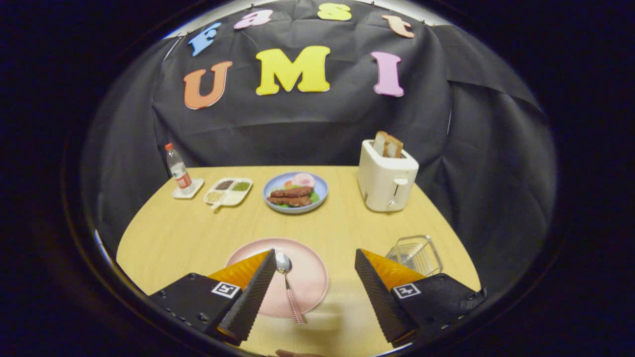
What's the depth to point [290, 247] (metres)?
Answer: Roughly 0.312 metres.
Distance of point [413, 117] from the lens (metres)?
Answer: Its depth is about 0.673 metres.
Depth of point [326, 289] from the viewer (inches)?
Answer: I'd say 8.4 inches.
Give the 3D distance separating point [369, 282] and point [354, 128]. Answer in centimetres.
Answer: I get 73.3 centimetres.
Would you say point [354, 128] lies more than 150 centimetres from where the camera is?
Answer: no
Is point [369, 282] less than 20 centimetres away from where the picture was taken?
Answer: yes
